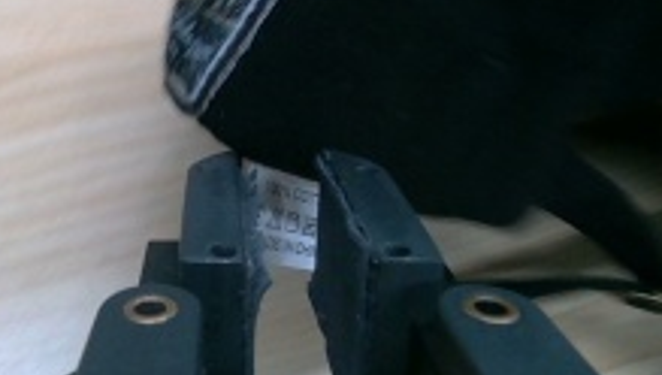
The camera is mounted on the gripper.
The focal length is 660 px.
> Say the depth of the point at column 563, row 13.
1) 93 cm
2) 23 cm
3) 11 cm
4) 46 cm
3
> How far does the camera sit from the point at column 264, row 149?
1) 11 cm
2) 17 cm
1
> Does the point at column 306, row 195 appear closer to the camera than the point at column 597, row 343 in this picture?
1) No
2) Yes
2
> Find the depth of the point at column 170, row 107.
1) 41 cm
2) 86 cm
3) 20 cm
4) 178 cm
3
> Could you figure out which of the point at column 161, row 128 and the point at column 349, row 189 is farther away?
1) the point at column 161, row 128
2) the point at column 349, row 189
1
